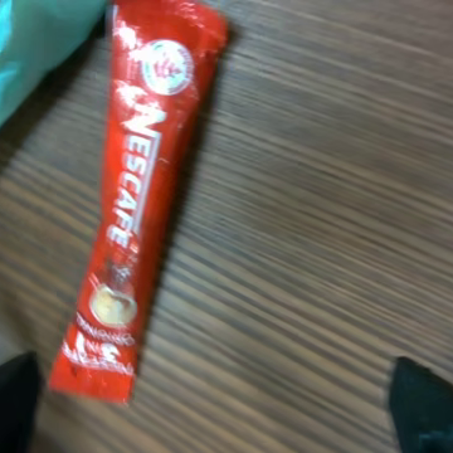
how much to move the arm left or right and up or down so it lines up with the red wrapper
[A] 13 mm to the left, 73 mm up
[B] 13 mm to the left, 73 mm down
[A] 13 mm to the left, 73 mm up
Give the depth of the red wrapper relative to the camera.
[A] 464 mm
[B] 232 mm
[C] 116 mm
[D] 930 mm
[C] 116 mm
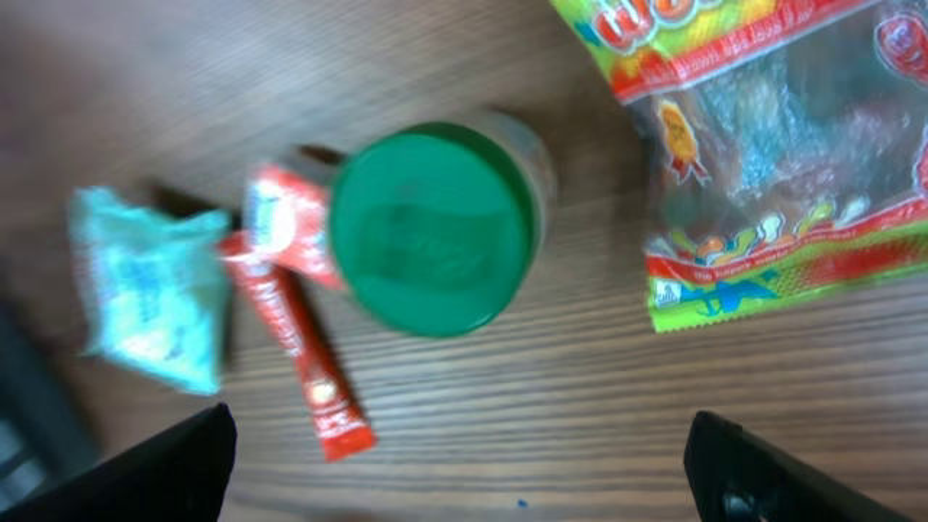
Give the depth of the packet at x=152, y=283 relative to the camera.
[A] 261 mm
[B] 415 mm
[A] 261 mm
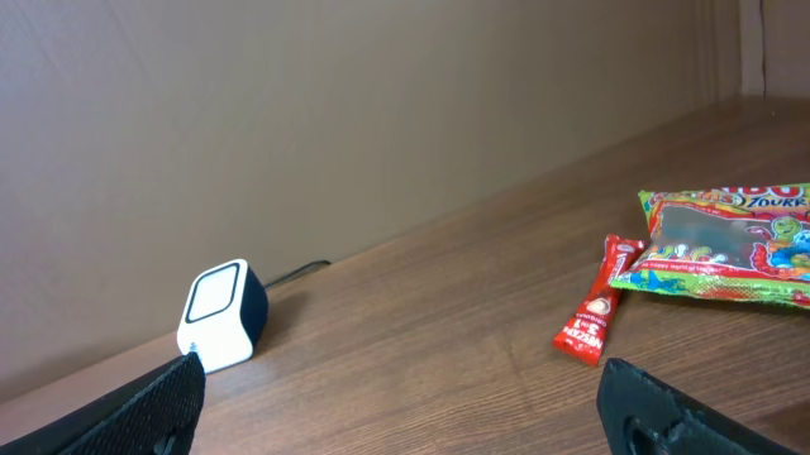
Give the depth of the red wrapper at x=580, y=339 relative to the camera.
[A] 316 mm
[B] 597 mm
[A] 316 mm
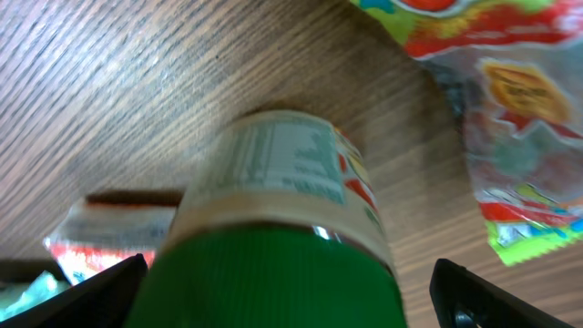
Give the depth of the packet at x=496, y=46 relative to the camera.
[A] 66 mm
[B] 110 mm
[A] 66 mm
